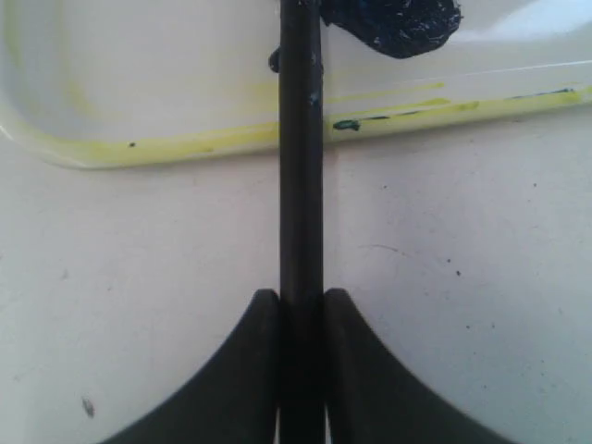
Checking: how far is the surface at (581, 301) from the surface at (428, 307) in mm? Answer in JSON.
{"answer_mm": 52}

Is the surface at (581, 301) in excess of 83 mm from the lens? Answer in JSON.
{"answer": true}

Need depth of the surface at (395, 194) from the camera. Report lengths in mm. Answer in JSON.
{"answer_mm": 153}

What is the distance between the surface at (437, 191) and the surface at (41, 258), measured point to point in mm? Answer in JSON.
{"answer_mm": 125}

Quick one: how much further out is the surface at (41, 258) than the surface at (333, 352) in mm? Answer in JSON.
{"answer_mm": 41}

